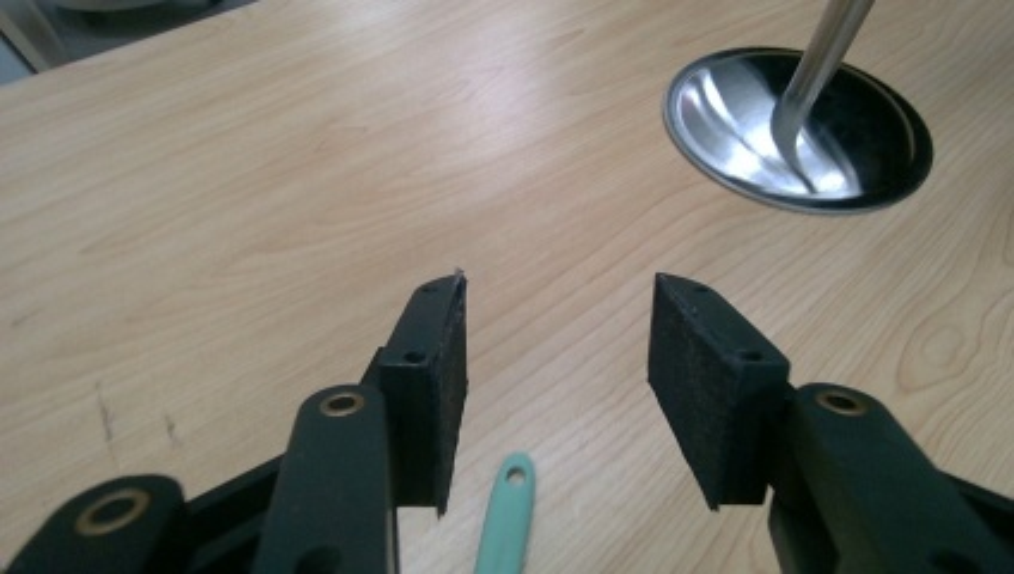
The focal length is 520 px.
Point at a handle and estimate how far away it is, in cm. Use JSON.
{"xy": [505, 522], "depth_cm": 17.8}
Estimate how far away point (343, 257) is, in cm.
25.2
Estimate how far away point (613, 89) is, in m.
0.322
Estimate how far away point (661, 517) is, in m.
0.182
